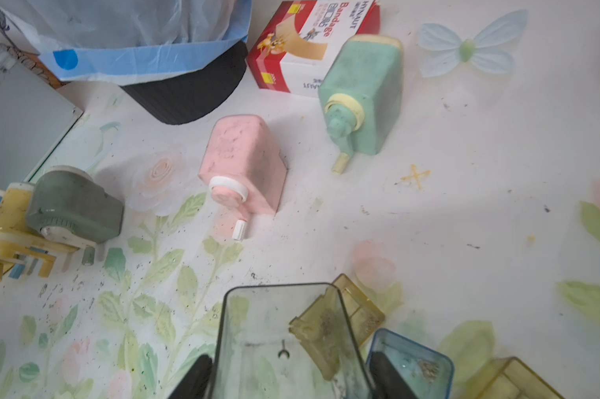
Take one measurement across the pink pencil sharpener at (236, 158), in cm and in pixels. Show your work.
Actual size ~ 9.5 cm
Opposite edges: (217, 122), (267, 213)
Size in the image = sqrt((267 - 217)**2 + (213 - 122)**2) = 104 px
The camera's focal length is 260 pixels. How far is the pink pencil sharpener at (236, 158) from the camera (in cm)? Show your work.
Depth = focal length * actual size / size in the image = 260 * 9.5 / 104 = 23.8 cm
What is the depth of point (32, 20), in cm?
26.5
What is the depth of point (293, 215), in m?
0.276
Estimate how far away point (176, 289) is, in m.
0.286
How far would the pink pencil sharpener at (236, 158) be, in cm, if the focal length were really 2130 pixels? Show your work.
Depth = focal length * actual size / size in the image = 2130 * 9.5 / 104 = 194.6 cm
